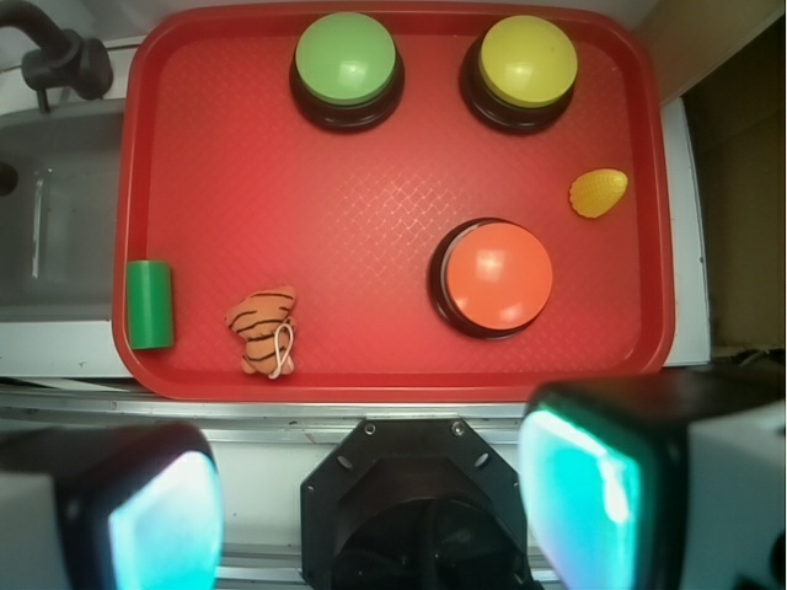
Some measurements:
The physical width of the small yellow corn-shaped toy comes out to 4.0 cm.
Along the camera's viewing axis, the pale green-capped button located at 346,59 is 27.4 cm out.
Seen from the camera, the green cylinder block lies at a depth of 27.5 cm.
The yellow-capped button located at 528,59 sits 27.0 cm from the camera.
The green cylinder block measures 2.9 cm across.
